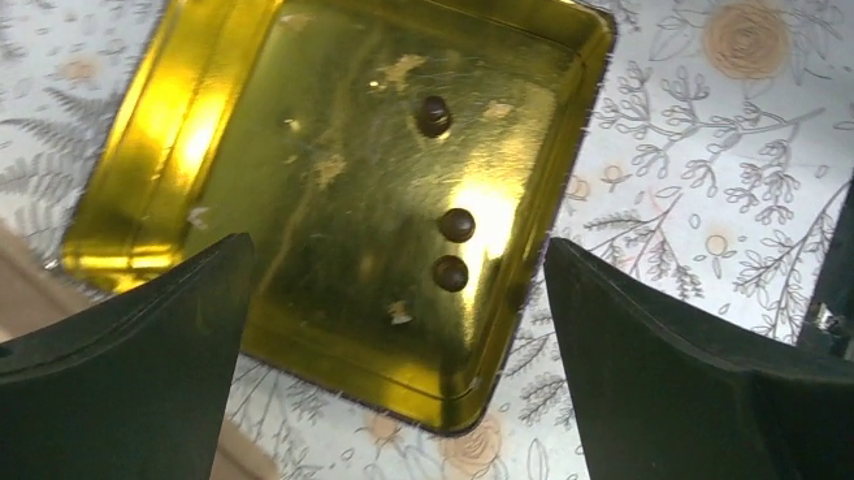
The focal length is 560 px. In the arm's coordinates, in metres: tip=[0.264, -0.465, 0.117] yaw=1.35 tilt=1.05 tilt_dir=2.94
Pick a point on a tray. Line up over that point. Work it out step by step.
Tray: at (351, 119)
Spot straight below the gripper: (413, 258)
Gap right in the picture ~ -0.029 m
Gap up in the picture ~ 0.064 m
Picture right, in the arm's axes = (cos(yaw), sin(yaw)) = (cos(1.35), sin(1.35)) = (0.219, 0.976)
Picture up, in the arm's axes = (-sin(yaw), cos(yaw)) = (-0.976, 0.219)
Move = gap right * picture right + gap up * picture up = -0.029 * (0.219, 0.976) + 0.064 * (-0.976, 0.219) = (-0.069, -0.014) m
Goal = tip + move = (0.264, -0.465) + (-0.069, -0.014) = (0.195, -0.479) m
Distance to move = sqrt((-0.069)**2 + (-0.014)**2) = 0.070 m
Already lined up (within 0.02 m)? 0.070 >= 0.02, so no
